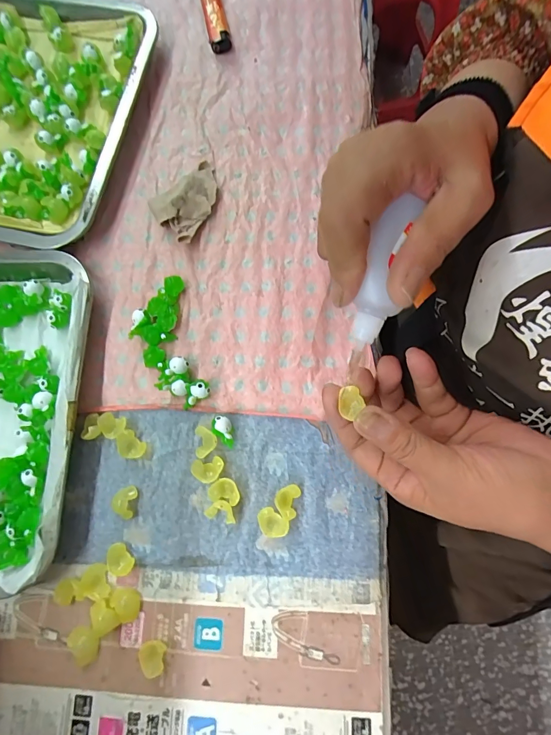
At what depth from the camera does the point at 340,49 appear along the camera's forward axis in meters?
0.359

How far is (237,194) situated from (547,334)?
267 mm

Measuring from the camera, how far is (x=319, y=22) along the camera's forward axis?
0.366m

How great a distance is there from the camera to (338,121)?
349 millimetres

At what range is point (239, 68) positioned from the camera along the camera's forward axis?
1.192ft

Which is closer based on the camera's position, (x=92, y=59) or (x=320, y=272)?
(x=320, y=272)

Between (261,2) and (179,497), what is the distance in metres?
0.468

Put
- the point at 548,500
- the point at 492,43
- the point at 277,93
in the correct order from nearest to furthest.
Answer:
the point at 548,500
the point at 492,43
the point at 277,93

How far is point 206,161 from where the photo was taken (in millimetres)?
344

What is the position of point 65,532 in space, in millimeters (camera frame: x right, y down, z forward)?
(-160, 126, 288)

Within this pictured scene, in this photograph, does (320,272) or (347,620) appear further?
(320,272)

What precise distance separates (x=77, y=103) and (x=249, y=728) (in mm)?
528

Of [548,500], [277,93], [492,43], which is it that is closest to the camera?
[548,500]

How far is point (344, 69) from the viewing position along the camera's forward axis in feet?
1.163

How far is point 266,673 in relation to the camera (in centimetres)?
26.0

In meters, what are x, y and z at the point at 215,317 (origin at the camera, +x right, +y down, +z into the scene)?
(-0.050, -0.042, 0.320)

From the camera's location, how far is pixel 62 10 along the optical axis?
0.364 m

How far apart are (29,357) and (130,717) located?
0.907 feet

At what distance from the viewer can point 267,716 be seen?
256mm

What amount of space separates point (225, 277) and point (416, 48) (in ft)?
4.112

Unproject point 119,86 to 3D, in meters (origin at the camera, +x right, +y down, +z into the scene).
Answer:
(-0.141, -0.254, 0.344)

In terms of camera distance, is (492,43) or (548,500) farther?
(492,43)

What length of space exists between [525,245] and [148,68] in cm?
36.2
